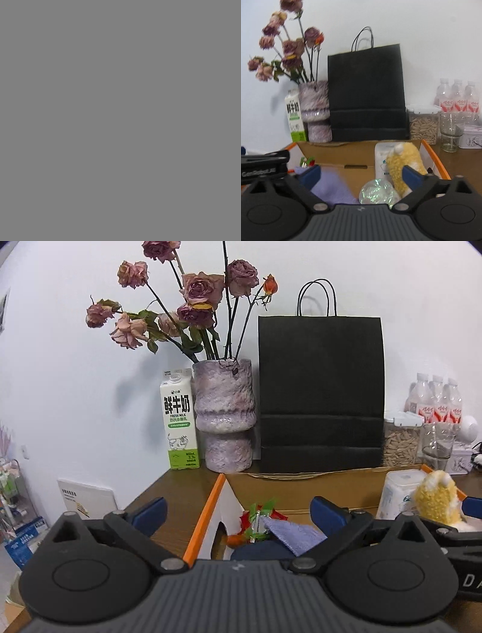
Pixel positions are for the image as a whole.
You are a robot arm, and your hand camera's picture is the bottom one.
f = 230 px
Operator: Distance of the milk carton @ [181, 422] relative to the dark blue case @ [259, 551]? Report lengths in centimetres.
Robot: Approximately 36.8 cm
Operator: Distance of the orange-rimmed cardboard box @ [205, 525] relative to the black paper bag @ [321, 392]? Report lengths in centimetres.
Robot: Approximately 33.1 cm
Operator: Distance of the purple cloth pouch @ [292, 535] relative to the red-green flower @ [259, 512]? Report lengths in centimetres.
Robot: Approximately 5.8 cm
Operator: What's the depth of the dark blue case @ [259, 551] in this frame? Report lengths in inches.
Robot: Approximately 8.1 in
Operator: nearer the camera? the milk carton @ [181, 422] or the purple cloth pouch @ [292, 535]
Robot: The purple cloth pouch
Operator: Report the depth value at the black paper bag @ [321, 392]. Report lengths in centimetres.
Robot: Approximately 41.1 cm
